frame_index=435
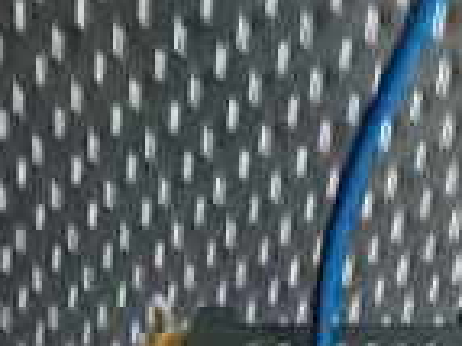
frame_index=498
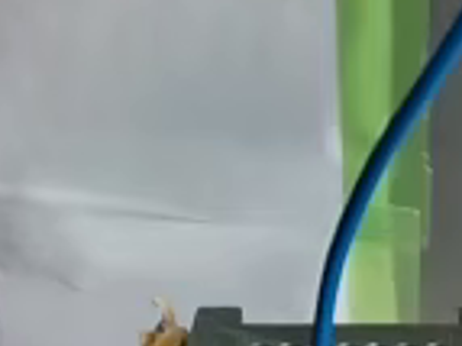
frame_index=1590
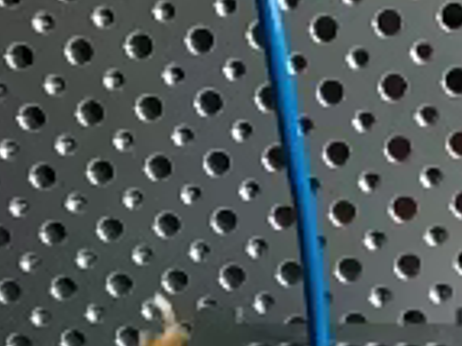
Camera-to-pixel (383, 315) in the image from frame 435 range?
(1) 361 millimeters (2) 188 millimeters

1

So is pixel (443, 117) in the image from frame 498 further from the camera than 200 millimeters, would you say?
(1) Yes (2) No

1

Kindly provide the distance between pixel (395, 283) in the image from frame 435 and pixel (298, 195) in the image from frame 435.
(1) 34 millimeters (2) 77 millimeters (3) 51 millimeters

3

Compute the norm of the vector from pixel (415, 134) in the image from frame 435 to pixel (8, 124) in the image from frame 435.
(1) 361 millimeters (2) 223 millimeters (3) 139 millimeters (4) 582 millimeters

3

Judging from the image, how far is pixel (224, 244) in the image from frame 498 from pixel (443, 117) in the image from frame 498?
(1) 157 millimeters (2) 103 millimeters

1

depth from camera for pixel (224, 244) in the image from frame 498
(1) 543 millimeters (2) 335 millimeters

1

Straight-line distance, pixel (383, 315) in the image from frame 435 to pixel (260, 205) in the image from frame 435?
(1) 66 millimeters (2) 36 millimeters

1

